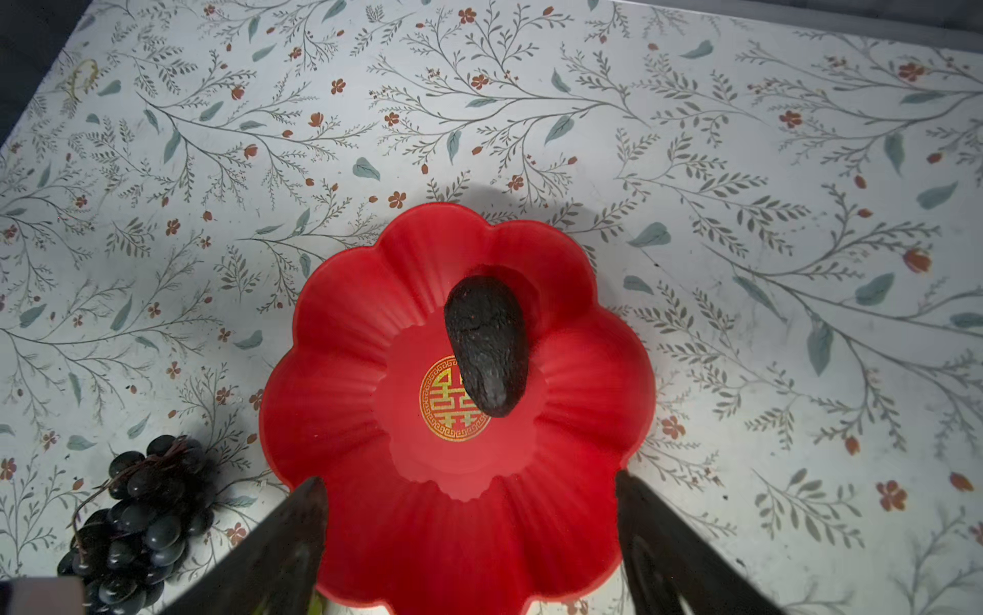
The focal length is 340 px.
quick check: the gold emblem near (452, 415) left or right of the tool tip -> Left
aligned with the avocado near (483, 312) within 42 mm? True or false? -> True
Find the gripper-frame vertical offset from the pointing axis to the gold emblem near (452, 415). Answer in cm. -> Down: 10.5 cm
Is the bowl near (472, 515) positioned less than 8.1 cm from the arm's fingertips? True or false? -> False
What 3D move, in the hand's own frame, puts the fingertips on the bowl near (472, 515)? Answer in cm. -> Right: 0.1 cm, down: 14.6 cm and forward: 9.0 cm
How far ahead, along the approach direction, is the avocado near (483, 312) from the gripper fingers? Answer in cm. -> Approx. 13.5 cm
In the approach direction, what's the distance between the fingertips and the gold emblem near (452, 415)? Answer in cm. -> Approx. 13.7 cm
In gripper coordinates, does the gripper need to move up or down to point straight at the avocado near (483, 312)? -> Down
